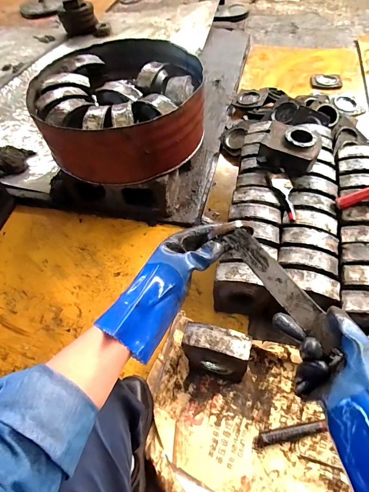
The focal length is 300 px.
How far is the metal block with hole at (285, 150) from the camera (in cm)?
96.9
